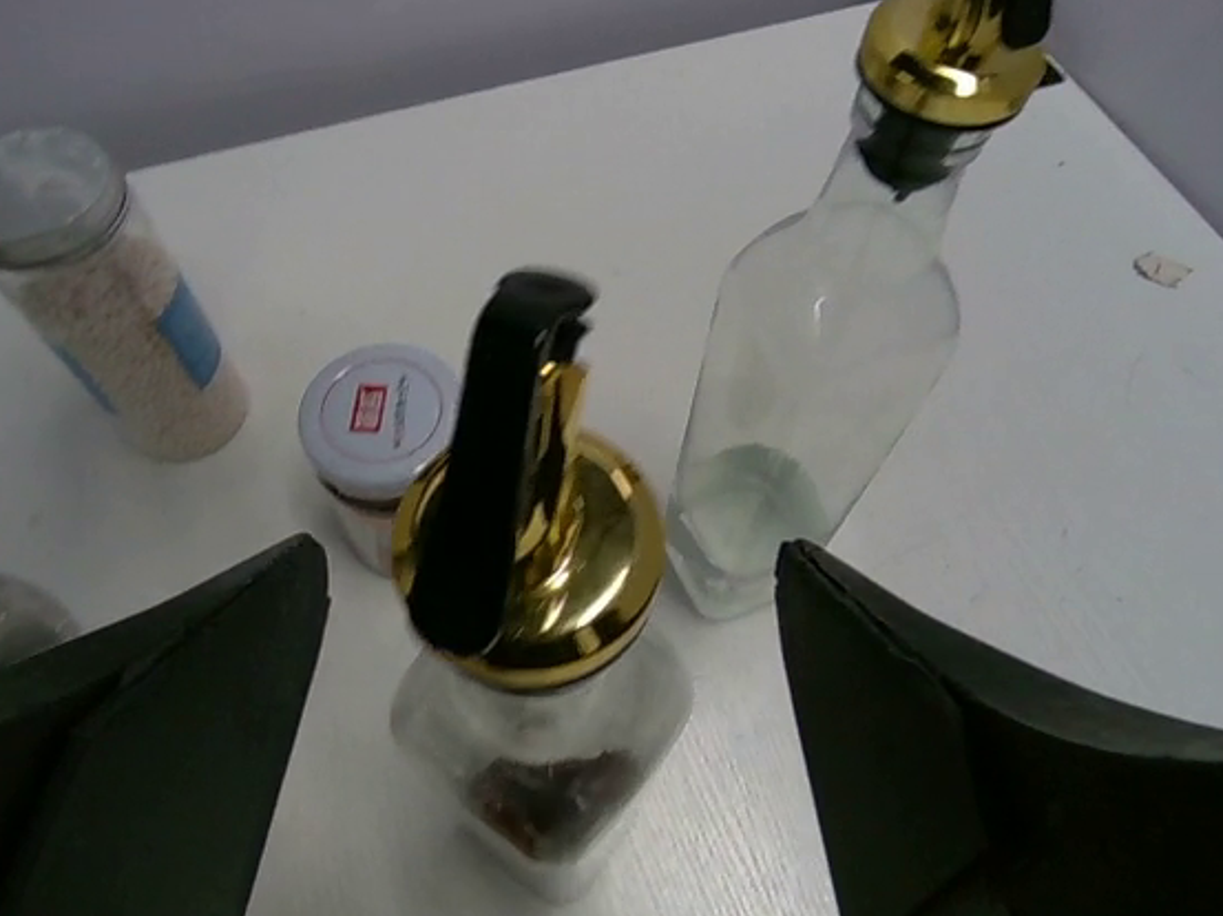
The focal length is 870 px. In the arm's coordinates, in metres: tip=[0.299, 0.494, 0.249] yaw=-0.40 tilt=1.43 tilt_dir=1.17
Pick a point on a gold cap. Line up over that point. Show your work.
Gold cap: at (952, 56)
Spot straight below the gripper: (549, 798)
Gap right in the picture: about 0.072 m
Gap up in the picture: about 0.086 m
Picture right, in the arm's axes = (cos(yaw), sin(yaw)) = (cos(-0.40), sin(-0.40)) = (0.921, -0.389)
Picture up, in the arm's axes = (-sin(yaw), cos(yaw)) = (0.389, 0.921)
Move = gap right * picture right + gap up * picture up = 0.072 * (0.921, -0.389) + 0.086 * (0.389, 0.921) = (0.100, 0.051) m
Target = tip + move = (0.299, 0.494) + (0.100, 0.051) = (0.399, 0.545) m
Distance to move = sqrt(0.100^2 + 0.051^2) = 0.112 m
Already lined up (within 0.02 m)? 0.112 >= 0.02, so no
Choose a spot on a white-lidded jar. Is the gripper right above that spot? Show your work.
White-lidded jar: at (381, 406)
Spot straight below the gripper: (549, 798)
Gap right in the picture: about -0.066 m
Gap up in the picture: about 0.118 m
Picture right, in the arm's axes = (cos(yaw), sin(yaw)) = (cos(-0.40), sin(-0.40)) = (0.921, -0.389)
Picture up, in the arm's axes = (-sin(yaw), cos(yaw)) = (0.389, 0.921)
Move = gap right * picture right + gap up * picture up = -0.066 * (0.921, -0.389) + 0.118 * (0.389, 0.921) = (-0.015, 0.134) m
Target = tip + move = (0.299, 0.494) + (-0.015, 0.134) = (0.284, 0.628) m
Distance to move = sqrt((-0.015)^2 + 0.134^2) = 0.135 m
Lined up (within 0.02 m)? 0.135 >= 0.02, so no
